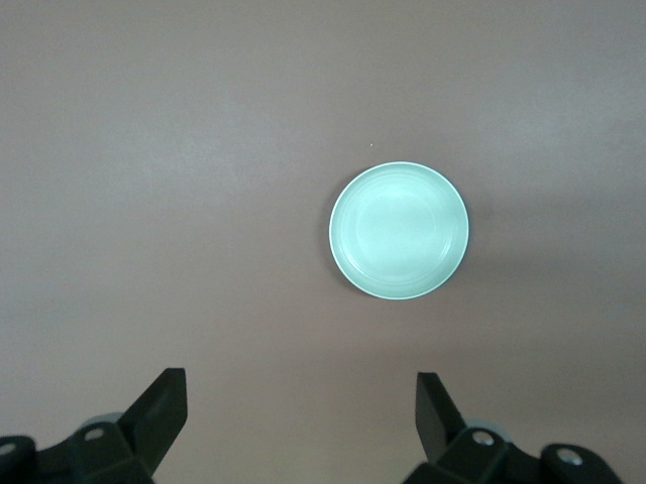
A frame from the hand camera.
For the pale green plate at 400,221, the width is 18.0cm.
